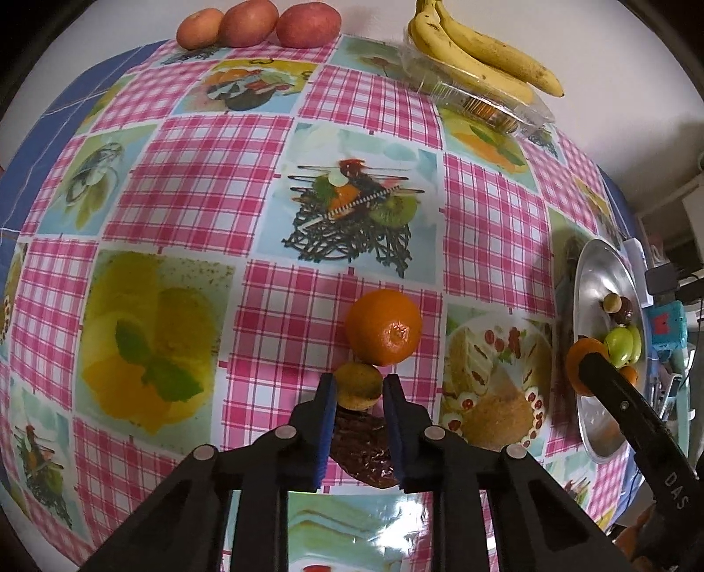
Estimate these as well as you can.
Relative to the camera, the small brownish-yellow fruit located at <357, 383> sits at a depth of 0.127m.
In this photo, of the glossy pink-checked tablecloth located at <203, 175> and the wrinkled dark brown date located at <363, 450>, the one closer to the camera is the wrinkled dark brown date.
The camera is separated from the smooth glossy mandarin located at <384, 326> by 0.125m.
